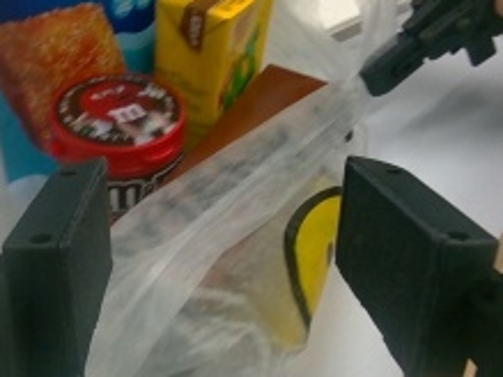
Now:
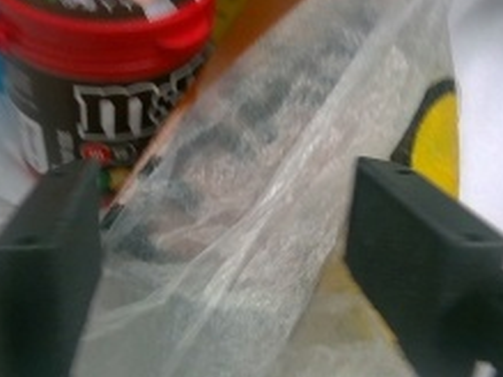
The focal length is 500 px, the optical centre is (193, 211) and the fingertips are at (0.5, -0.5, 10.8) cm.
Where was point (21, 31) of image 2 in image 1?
[67, 149]
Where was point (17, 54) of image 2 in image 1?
[63, 160]
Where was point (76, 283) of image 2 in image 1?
[89, 282]
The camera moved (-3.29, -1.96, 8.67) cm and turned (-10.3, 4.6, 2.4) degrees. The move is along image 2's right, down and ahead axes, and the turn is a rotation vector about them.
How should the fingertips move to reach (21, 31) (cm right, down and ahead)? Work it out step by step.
Same point in image 1: (67, 149)
Lens distortion: small
Without the rotation = (67, 149) rotated by (10.3, -4.6, -2.4) degrees = (13, 58)
Shift in y = 58 − 31 = 27 px
Pixels from centre = 58 − 211 = -153 px
Depth = (focal length × move down − pixels from centre × move ahead) / shift = (500 × (-1.96) − (-153) × 8.67) / 27 = (-980 − (-1326.51)) / 27 = 346.51 / 27 = 12.8 cm
Right of the camera = (x − centre x) × depth / focal length = (21 − 193) × 12.8 / 500 = -4.4 cm
Down from the camera = (y − centre y) × depth / focal length = (31 − 211) × 12.8 / 500 = -4.6 cm
Offset = (right, down, depth) − fingertips = (-4.4, -4.6, 12.8) − (0.5, -0.5, 10.8) = (-4.9, -4.1, 2.0) cm
Between the fingers? no
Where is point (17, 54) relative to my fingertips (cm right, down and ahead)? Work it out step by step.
Same point in image 1: (63, 160)
Lens distortion: small
Without the rotation = (63, 160) rotated by (10.3, -4.6, -2.4) degrees = (9, 71)
Shift in y = 71 − 54 = 17 px
Pixels from centre = 71 − 211 = -140 px
Depth = (focal length × move down − pixels from centre × move ahead) / shift = (500 × (-1.96) − (-140) × 8.67) / 17 = (-980 − (-1213.8)) / 17 = 233.8 / 17 = 13.8 cm
Right of the camera = (x − centre x) × depth / focal length = (17 − 193) × 13.8 / 500 = -4.9 cm
Down from the camera = (y − centre y) × depth / focal length = (54 − 211) × 13.8 / 500 = -4.3 cm
Offset = (right, down, depth) − fingertips = (-4.9, -4.3, 13.8) − (0.5, -0.5, 10.8) = (-5.4, -3.8, 3.0) cm
Between the fingers? no
